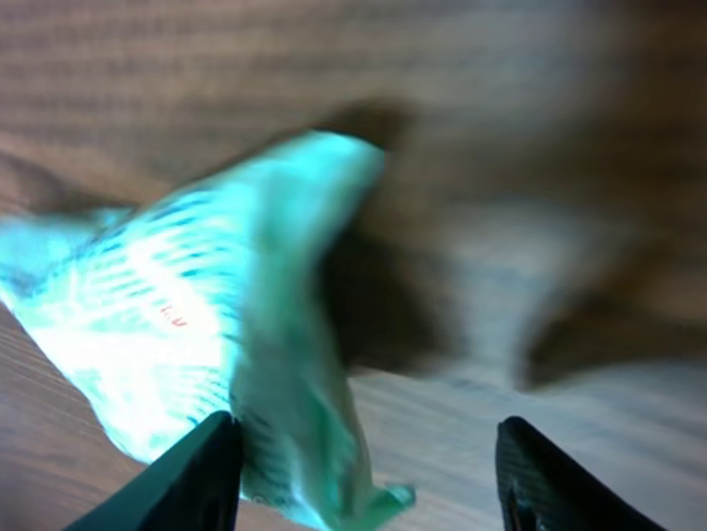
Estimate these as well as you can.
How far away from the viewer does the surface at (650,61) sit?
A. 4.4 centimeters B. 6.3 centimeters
B
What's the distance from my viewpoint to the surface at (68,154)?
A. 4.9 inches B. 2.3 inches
A
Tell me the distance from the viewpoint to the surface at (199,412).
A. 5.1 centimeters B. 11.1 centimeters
B
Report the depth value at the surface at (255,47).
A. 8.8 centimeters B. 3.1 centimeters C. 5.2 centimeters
A
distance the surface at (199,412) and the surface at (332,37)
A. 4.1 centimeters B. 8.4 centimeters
B
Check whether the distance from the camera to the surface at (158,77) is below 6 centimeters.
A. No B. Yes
A
